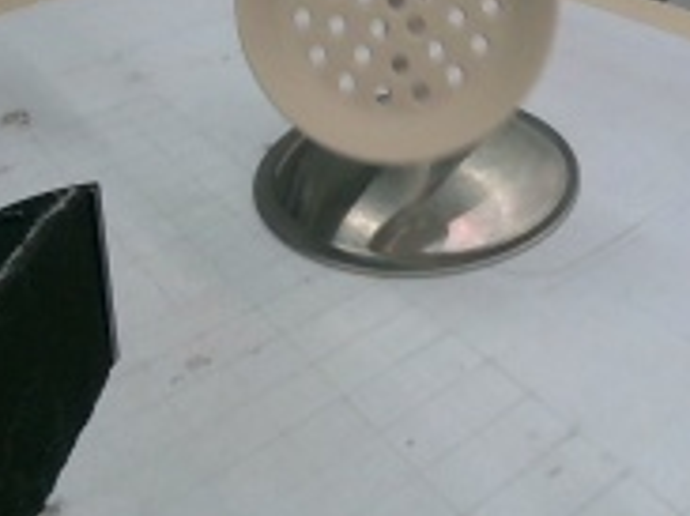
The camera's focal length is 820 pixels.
**Question:** From the camera, how far is point (386, 220)?
A: 0.343 m
B: 1.248 m
C: 0.655 m
**Answer:** A

**Question:** What is the distance between the camera and point (280, 182)?
A: 0.711 m
B: 0.378 m
C: 1.337 m
D: 2.513 m
**Answer:** B

**Question:** Estimate the distance from the camera to point (307, 160).
A: 0.724 m
B: 1.344 m
C: 0.390 m
**Answer:** C

**Question:** Does point (605, 235) or point (24, 468) sit farther from the camera?
A: point (605, 235)
B: point (24, 468)
**Answer:** A

